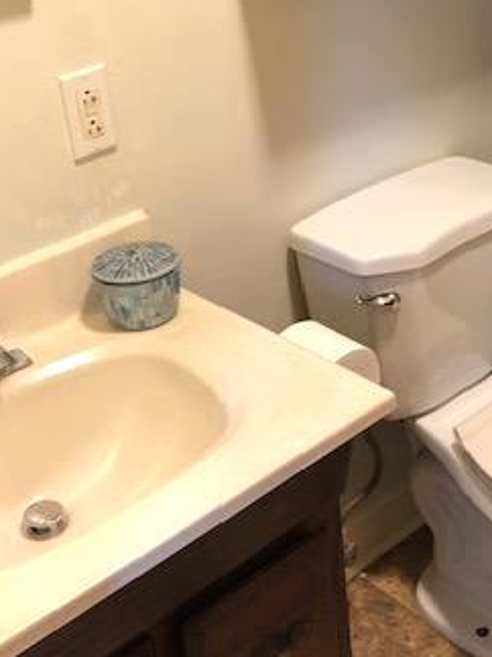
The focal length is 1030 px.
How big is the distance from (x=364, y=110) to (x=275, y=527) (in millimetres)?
781

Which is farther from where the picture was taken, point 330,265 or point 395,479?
point 395,479

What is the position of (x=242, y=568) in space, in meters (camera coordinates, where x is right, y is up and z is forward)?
(0.00, -0.27, 1.20)

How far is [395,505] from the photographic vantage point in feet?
6.80

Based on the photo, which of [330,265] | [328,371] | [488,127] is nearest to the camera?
[328,371]

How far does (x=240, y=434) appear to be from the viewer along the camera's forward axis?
1.15m

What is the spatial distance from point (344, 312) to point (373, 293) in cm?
7

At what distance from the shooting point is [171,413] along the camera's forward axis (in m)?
1.32

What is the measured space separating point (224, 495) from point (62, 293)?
46 centimetres

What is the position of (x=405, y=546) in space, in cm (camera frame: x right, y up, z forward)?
(32, -43, 210)

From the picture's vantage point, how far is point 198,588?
113 centimetres

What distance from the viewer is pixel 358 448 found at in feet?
6.34

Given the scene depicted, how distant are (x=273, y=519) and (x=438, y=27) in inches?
38.1

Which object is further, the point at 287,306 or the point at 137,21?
the point at 287,306

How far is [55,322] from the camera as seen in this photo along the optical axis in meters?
1.41

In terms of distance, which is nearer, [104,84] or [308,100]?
[104,84]

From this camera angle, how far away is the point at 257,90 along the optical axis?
4.99ft

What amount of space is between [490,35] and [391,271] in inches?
23.3

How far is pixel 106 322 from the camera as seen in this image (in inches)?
55.4

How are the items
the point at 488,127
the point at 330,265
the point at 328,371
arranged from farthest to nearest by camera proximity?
1. the point at 488,127
2. the point at 330,265
3. the point at 328,371

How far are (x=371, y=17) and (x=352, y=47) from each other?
2.4 inches

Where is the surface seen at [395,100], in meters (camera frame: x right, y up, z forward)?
(0.25, 0.39, 1.72)

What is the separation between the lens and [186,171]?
4.89 feet
